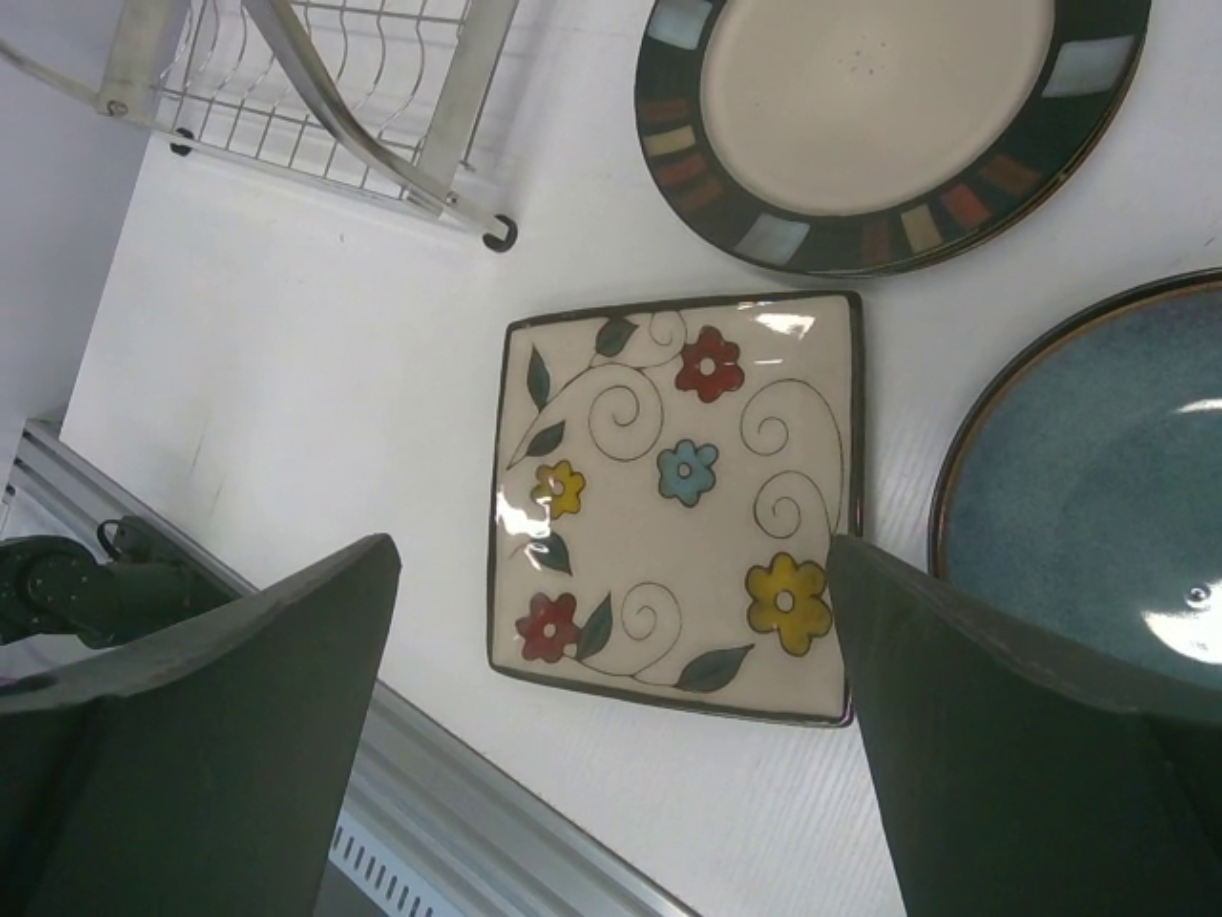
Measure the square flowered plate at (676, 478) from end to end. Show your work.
Physical size ≈ 21.5 cm
Endpoints: (665, 704), (688, 300)
Size in pixels = √((688 - 665)² + (704 - 300)²) = 405 px
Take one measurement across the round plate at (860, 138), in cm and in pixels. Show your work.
Physical size ≈ 20.5 cm
Endpoints: (640, 137), (1098, 137)
Size in pixels = 1098 - 640 = 458 px
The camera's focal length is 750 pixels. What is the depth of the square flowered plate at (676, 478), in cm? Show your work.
Depth = focal length × physical size / size in pixels = 750 × 21.5 / 405 = 39.8 cm
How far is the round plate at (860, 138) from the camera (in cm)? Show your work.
Depth = focal length × physical size / size in pixels = 750 × 20.5 / 458 = 33.6 cm
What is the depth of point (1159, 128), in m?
0.322
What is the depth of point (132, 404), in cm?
67.4
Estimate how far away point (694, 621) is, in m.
0.396
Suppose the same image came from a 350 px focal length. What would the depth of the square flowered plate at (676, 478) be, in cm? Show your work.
Depth = focal length × physical size / size in pixels = 350 × 21.5 / 405 = 18.6 cm
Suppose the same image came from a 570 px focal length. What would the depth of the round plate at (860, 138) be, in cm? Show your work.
Depth = focal length × physical size / size in pixels = 570 × 20.5 / 458 = 25.5 cm
